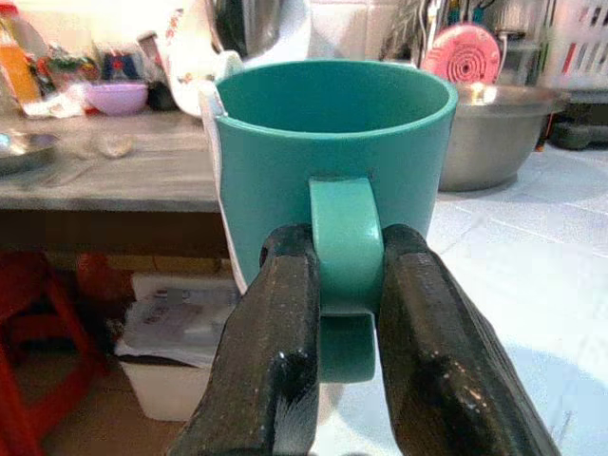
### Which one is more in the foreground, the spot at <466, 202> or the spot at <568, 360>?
The spot at <568, 360>.

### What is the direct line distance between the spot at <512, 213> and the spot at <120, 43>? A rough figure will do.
104 centimeters.

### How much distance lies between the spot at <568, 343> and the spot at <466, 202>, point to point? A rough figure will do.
22 centimeters.

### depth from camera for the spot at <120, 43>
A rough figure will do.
101 centimeters.

